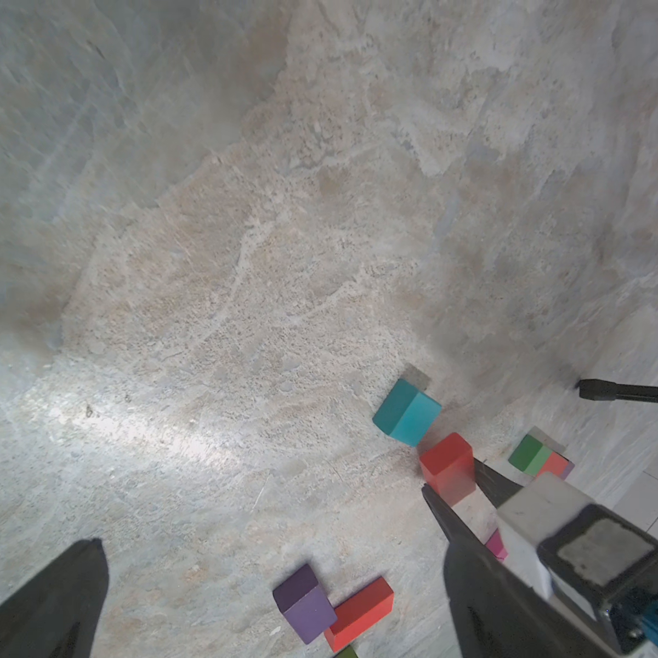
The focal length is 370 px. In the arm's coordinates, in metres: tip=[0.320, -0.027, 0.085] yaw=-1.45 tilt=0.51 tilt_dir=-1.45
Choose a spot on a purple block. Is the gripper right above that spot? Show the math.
Purple block: pixel (300, 597)
Spot straight below the gripper: (190, 402)
Gap right in the picture: about 0.051 m
Gap up in the picture: about -0.148 m
Picture right, in the arm's axes = (cos(yaw), sin(yaw)) = (cos(-1.45), sin(-1.45)) = (0.121, -0.993)
Picture up, in the arm's axes = (-sin(yaw), cos(yaw)) = (0.993, 0.121)
Move = gap right * picture right + gap up * picture up = 0.051 * (0.121, -0.993) + (-0.148) * (0.993, 0.121) = (-0.141, -0.069) m
New position = tip + move = (0.320, -0.027) + (-0.141, -0.069) = (0.179, -0.096) m
Distance to move = sqrt((-0.141)^2 + (-0.069)^2) = 0.157 m
Lined up (within 0.02 m)? 0.157 >= 0.02, so no
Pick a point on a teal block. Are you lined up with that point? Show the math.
Teal block: pixel (406, 414)
Spot straight below the gripper: (190, 402)
Gap right in the picture: about 0.113 m
Gap up in the picture: about -0.036 m
Picture right, in the arm's axes = (cos(yaw), sin(yaw)) = (cos(-1.45), sin(-1.45)) = (0.121, -0.993)
Picture up, in the arm's axes = (-sin(yaw), cos(yaw)) = (0.993, 0.121)
Move = gap right * picture right + gap up * picture up = 0.113 * (0.121, -0.993) + (-0.036) * (0.993, 0.121) = (-0.022, -0.117) m
New position = tip + move = (0.320, -0.027) + (-0.022, -0.117) = (0.298, -0.144) m
Distance to move = sqrt((-0.022)^2 + (-0.117)^2) = 0.119 m
Lined up (within 0.02 m)? 0.119 >= 0.02, so no
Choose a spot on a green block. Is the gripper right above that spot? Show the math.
Green block: pixel (530, 446)
Spot straight below the gripper: (190, 402)
Gap right in the picture: about 0.290 m
Gap up in the picture: about -0.135 m
Picture right, in the arm's axes = (cos(yaw), sin(yaw)) = (cos(-1.45), sin(-1.45)) = (0.121, -0.993)
Picture up, in the arm's axes = (-sin(yaw), cos(yaw)) = (0.993, 0.121)
Move = gap right * picture right + gap up * picture up = 0.290 * (0.121, -0.993) + (-0.135) * (0.993, 0.121) = (-0.099, -0.304) m
New position = tip + move = (0.320, -0.027) + (-0.099, -0.304) = (0.221, -0.331) m
Distance to move = sqrt((-0.099)^2 + (-0.304)^2) = 0.320 m
Lined up (within 0.02 m)? 0.320 >= 0.02, so no
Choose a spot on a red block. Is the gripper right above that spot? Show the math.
Red block: pixel (446, 462)
Spot straight below the gripper: (190, 402)
Gap right in the picture: about 0.155 m
Gap up in the picture: about -0.084 m
Picture right, in the arm's axes = (cos(yaw), sin(yaw)) = (cos(-1.45), sin(-1.45)) = (0.121, -0.993)
Picture up, in the arm's axes = (-sin(yaw), cos(yaw)) = (0.993, 0.121)
Move = gap right * picture right + gap up * picture up = 0.155 * (0.121, -0.993) + (-0.084) * (0.993, 0.121) = (-0.065, -0.164) m
New position = tip + move = (0.320, -0.027) + (-0.065, -0.164) = (0.255, -0.191) m
Distance to move = sqrt((-0.065)^2 + (-0.164)^2) = 0.176 m
Lined up (within 0.02 m)? 0.176 >= 0.02, so no
